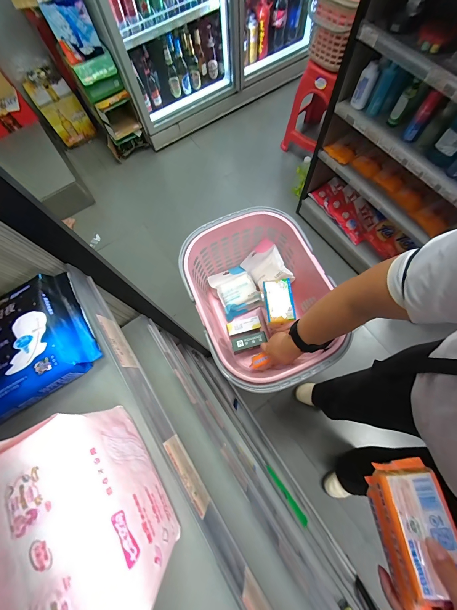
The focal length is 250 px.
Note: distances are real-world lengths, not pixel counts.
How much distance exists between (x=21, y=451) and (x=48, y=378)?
0.253ft

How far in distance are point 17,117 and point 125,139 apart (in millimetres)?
630

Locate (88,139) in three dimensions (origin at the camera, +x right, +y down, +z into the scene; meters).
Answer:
(-0.969, -1.172, 1.683)

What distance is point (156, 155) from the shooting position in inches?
66.24

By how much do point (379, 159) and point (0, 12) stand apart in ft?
6.658

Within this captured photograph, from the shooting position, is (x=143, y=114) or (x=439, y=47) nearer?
(x=439, y=47)

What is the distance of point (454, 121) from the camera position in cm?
64.6

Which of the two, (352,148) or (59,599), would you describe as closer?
(59,599)

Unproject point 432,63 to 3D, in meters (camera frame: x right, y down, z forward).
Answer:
(0.539, -0.641, 0.594)

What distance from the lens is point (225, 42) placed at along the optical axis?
4.507 ft

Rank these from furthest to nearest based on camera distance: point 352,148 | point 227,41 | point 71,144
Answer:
point 71,144, point 227,41, point 352,148

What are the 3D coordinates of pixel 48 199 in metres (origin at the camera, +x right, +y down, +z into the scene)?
(-0.943, -0.572, 1.304)

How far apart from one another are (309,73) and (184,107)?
30.73 inches

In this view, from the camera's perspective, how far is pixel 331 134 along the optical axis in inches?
41.04

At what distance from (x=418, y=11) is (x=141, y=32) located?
49.37 inches

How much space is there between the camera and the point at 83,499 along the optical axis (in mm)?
128

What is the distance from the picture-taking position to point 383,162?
0.950 metres

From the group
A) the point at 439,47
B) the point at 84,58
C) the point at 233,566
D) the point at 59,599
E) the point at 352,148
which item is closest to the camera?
the point at 59,599

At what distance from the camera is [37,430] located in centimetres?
13.5

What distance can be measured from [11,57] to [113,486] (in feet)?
7.565

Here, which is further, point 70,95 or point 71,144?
point 71,144

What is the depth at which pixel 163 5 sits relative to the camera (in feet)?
3.759

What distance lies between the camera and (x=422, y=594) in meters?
0.268
